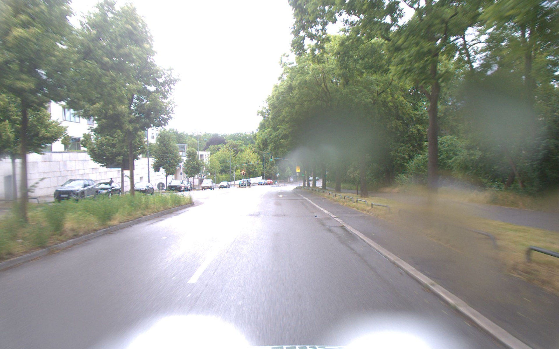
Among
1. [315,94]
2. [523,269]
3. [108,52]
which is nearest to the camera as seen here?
[523,269]

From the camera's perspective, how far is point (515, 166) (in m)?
22.1

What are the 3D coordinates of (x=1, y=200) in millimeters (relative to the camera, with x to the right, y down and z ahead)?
(-21979, 2117, 36522)

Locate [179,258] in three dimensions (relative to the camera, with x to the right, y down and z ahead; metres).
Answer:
(-1.97, 1.56, 8.85)

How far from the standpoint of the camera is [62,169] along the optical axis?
47.0m

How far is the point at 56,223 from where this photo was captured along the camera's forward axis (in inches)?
411

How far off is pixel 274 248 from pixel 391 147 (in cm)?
2953

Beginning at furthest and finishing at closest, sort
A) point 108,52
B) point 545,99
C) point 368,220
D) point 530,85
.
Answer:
point 545,99
point 530,85
point 368,220
point 108,52

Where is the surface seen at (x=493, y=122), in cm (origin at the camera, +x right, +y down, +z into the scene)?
(986, -219, 2209)

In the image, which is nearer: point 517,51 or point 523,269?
point 517,51

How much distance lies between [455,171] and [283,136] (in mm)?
20301

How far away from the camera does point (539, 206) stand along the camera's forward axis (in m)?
16.7

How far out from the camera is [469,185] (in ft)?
81.9

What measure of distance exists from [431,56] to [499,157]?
16443 millimetres

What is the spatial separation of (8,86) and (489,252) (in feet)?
31.1

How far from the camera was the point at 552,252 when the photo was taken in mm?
7580

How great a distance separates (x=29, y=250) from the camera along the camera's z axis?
28.5ft

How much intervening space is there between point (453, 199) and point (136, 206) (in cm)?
1563

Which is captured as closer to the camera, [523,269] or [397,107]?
[523,269]

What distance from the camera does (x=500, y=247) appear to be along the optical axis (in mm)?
8188

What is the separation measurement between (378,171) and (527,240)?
38.3m

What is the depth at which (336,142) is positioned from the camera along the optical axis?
1512 inches

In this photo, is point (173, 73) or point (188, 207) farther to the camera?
point (188, 207)
